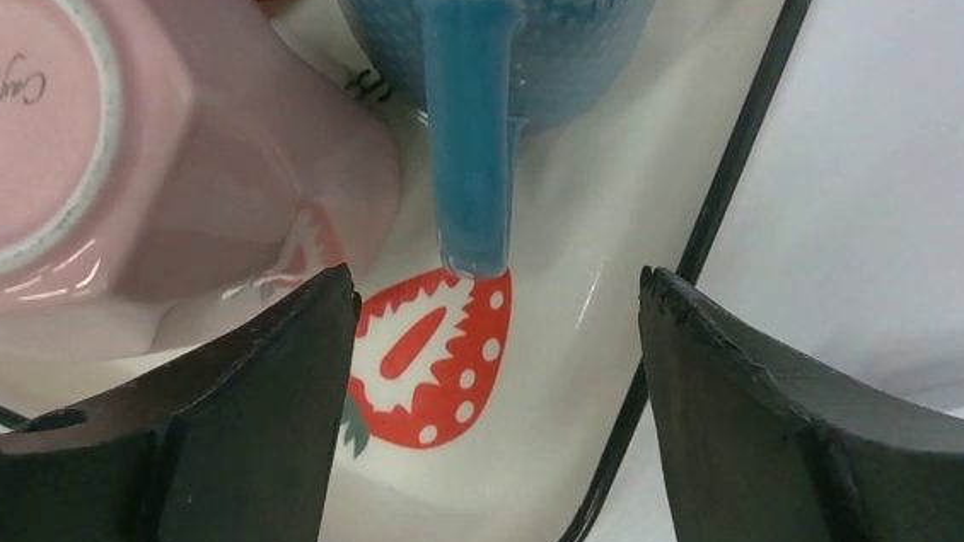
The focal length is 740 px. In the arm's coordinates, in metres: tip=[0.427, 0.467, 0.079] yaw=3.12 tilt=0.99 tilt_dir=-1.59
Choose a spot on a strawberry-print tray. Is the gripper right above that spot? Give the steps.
Strawberry-print tray: pixel (497, 360)
Spot straight below the gripper: (494, 281)
Offset right in the picture ≈ -0.001 m
Offset up in the picture ≈ -0.022 m
Picture right, in the arm's axes = (cos(yaw), sin(yaw)) = (cos(3.12), sin(3.12)) = (-1.000, 0.022)
Picture up, in the arm's axes = (-sin(yaw), cos(yaw)) = (-0.022, -1.000)
Move = offset right × picture right + offset up × picture up = -0.001 × (-1.000, 0.022) + (-0.022) × (-0.022, -1.000) = (0.001, 0.022) m
New position = tip + move = (0.427, 0.467) + (0.001, 0.022) = (0.428, 0.489) m
Length of the move = √(0.001² + 0.022²) = 0.022 m
Lined up (within 0.02 m)? 0.022 ≥ 0.02, so no
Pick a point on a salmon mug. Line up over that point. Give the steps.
Salmon mug: pixel (70, 145)
Spot straight below the gripper: (494, 281)
Offset right in the picture ≈ -0.059 m
Offset up in the picture ≈ 0.020 m
Picture right, in the arm's axes = (cos(yaw), sin(yaw)) = (cos(3.12), sin(3.12)) = (-1.000, 0.022)
Picture up, in the arm's axes = (-sin(yaw), cos(yaw)) = (-0.022, -1.000)
Move = offset right × picture right + offset up × picture up = -0.059 × (-1.000, 0.022) + 0.020 × (-0.022, -1.000) = (0.059, -0.021) m
New position = tip + move = (0.427, 0.467) + (0.059, -0.021) = (0.486, 0.446) m
Length of the move = √(0.059² + (-0.021)²) = 0.063 m
Lined up before the move (within 0.02 m)? 0.063 ≥ 0.02, so no
